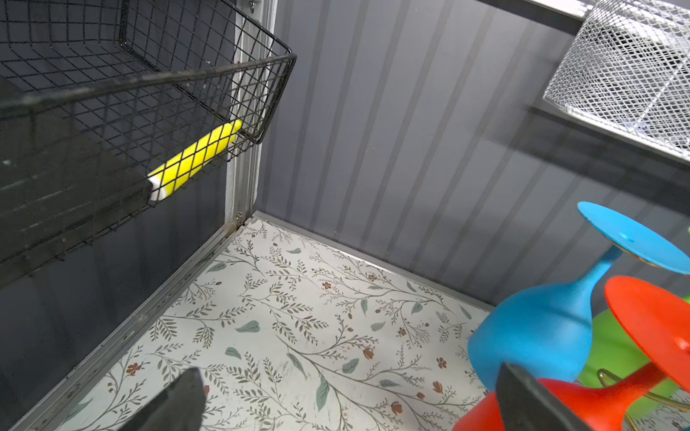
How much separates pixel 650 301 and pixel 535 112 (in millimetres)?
361

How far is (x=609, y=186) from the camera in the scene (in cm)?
45.6

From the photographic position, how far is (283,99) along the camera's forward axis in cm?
52.9

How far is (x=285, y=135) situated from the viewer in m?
0.56

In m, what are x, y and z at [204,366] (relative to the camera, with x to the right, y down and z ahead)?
(-0.170, 0.171, 0.371)

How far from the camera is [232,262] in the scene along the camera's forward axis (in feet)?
1.66

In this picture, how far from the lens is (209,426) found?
0.33 metres

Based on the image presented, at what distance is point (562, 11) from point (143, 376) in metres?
0.64

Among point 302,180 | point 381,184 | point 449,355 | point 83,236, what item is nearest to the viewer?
point 83,236

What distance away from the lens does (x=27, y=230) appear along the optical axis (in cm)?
13.0

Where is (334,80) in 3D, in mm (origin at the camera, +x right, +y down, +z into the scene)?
(-17, -209, 492)

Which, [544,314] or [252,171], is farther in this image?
[252,171]

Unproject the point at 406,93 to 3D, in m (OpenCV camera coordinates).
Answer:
(0.098, -0.182, 0.473)

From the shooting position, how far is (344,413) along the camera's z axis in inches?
14.53

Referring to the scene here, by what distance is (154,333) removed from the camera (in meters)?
0.39

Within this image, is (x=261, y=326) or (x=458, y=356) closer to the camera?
(x=261, y=326)

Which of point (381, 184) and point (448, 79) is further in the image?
point (381, 184)

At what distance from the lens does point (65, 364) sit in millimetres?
361

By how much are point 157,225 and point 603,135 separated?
655 mm

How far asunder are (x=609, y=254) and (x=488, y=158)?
0.29 m

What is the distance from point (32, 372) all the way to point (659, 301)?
0.53 meters

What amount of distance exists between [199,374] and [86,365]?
403mm

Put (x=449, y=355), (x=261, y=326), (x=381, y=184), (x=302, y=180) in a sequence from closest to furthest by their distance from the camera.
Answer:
1. (x=261, y=326)
2. (x=449, y=355)
3. (x=381, y=184)
4. (x=302, y=180)
